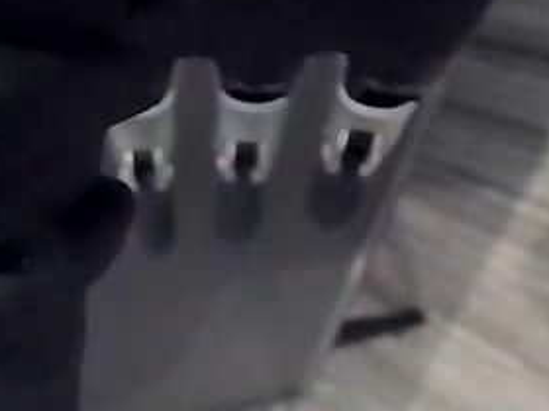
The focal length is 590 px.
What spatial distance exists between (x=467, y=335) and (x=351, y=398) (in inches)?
8.40

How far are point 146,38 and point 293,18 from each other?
0.054m

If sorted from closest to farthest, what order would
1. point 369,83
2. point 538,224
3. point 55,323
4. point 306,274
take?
point 55,323 → point 369,83 → point 306,274 → point 538,224

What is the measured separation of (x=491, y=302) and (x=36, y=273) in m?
0.736

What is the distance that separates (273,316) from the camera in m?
0.522

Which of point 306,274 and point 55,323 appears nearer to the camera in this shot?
point 55,323

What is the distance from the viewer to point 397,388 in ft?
2.697

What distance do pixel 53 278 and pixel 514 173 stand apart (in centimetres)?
71.9

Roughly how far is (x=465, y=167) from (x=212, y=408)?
43.6 cm

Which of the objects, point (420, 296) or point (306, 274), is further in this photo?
point (420, 296)

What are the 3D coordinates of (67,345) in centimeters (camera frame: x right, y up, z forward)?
(-2.8, -1.9, 7.6)

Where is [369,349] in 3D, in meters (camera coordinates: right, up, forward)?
(0.136, -0.209, 0.856)

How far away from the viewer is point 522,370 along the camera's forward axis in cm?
70.8

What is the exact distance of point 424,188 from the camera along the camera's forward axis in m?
0.799

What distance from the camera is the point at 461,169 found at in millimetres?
768

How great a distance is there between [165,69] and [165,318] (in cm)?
37.2

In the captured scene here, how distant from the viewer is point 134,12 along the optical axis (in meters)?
0.065

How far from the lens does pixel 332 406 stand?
90.1 cm

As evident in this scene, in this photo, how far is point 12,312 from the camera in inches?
2.53

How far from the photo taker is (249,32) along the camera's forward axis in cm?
11.4

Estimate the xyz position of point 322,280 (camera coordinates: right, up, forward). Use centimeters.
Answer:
(4.3, -7.1, 55.3)

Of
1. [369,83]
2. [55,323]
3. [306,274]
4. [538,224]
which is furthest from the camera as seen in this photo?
[538,224]
